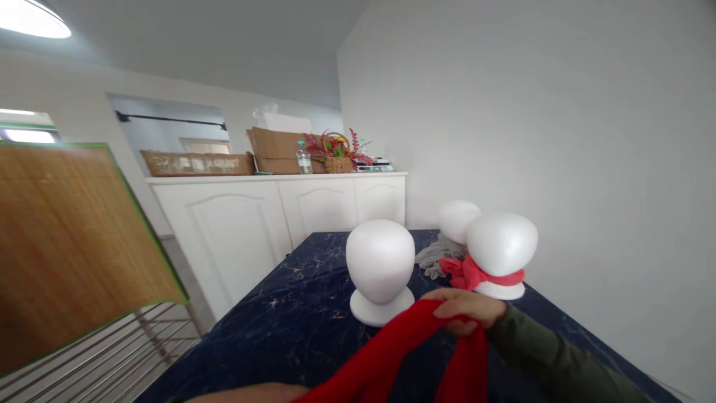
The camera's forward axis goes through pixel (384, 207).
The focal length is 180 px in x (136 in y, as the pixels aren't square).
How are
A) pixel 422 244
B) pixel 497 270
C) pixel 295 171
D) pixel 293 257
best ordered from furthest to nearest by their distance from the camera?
pixel 295 171
pixel 422 244
pixel 293 257
pixel 497 270

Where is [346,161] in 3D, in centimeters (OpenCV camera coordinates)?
(-20.5, -32.7, 94.7)

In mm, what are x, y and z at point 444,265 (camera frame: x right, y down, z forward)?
(189, 244, 559)

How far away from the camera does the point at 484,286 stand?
1.564ft

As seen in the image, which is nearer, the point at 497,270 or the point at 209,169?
the point at 497,270

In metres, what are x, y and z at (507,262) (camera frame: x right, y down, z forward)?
(0.298, 0.178, 0.429)

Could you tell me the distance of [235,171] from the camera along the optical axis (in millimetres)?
764

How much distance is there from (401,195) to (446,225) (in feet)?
2.29

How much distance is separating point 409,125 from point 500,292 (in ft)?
7.04

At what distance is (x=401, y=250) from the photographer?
0.37 meters

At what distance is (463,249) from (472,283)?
0.587ft

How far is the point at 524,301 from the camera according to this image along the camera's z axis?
459 mm

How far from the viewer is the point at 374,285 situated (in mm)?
338

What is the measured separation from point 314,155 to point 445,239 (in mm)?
907

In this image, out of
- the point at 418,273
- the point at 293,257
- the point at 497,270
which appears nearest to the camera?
the point at 497,270

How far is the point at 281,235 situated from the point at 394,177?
32.41 inches

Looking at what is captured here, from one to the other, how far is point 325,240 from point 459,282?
667mm

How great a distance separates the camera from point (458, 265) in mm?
514

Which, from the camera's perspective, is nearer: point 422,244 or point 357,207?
point 422,244

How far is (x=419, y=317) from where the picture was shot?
22.4cm

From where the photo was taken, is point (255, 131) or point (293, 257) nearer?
point (293, 257)

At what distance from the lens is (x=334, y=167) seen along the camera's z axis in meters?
0.95

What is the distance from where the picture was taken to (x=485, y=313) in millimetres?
230
